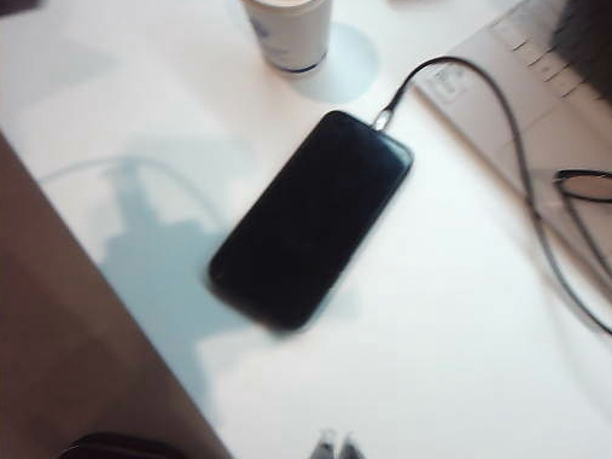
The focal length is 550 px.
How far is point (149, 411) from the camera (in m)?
1.057
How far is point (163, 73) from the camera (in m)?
0.444
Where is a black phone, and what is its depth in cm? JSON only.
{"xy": [279, 261], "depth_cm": 38.8}
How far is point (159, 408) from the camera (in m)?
1.059
